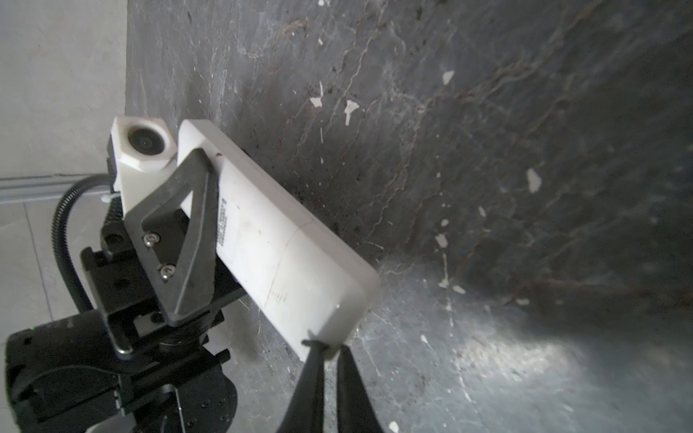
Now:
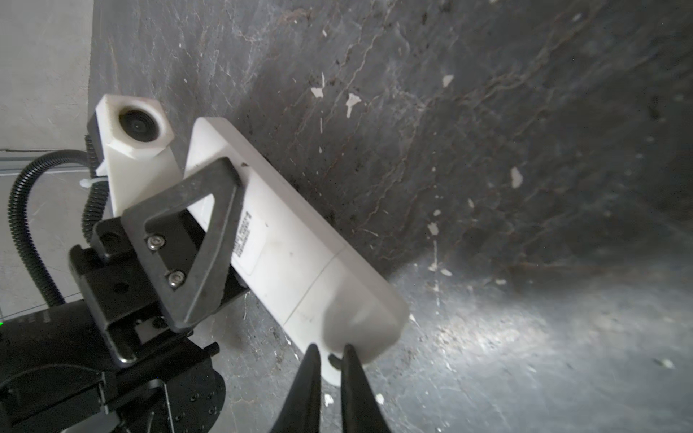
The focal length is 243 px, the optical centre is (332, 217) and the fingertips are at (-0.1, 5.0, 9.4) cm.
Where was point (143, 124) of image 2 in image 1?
[150, 140]
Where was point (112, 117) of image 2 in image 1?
[121, 135]
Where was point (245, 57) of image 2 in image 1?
[249, 74]
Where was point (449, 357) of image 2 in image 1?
[467, 385]
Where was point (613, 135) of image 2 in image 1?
[654, 124]
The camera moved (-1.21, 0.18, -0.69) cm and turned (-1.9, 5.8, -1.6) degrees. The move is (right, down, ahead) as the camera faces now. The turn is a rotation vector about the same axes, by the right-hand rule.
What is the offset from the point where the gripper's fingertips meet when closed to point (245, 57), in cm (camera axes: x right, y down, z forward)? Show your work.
Same point in image 1: (249, 74)
Lens distortion: small
Without the rotation = (249, 74) rotated by (1.9, -5.8, 1.6) degrees = (223, 54)
Shift in x = 223 − 245 = -22 px
Pixels from centre = 223 − 332 = -109 px
Depth = (focal length × move right − pixels from centre × move ahead) / shift = (243 × (-1.21) − (-109) × (-0.69)) / (-22) = (-294.03 − 75.21) / (-22) = -369.24 / (-22) = 16.8 cm
Right of the camera ≈ -6.0 cm
Down from the camera ≈ -10.4 cm
Offset = (right, down, depth) − fingertips = (-6.0, -10.4, 16.8) − (-0.1, 5.0, 9.4) = (-5.9, -15.4, 7.4) cm
If I closed now, would that point be between the fingertips? no
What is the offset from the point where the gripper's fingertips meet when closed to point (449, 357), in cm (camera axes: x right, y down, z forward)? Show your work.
Same point in image 1: (467, 385)
Lens distortion: small
Without the rotation = (467, 385) rotated by (1.9, -5.8, 1.6) degrees = (430, 369)
Shift in x = 430 − 449 = -19 px
Pixels from centre = 430 − 332 = 98 px
Depth = (focal length × move right − pixels from centre × move ahead) / shift = (243 × (-1.21) − 98 × (-0.69)) / (-19) = (-294.03 − (-67.62)) / (-19) = -226.41 / (-19) = 11.9 cm
Right of the camera ≈ 5.8 cm
Down from the camera ≈ 6.4 cm
Offset = (right, down, depth) − fingertips = (5.8, 6.4, 11.9) − (-0.1, 5.0, 9.4) = (5.9, 1.4, 2.5) cm
If I closed now, would that point be between the fingertips? no
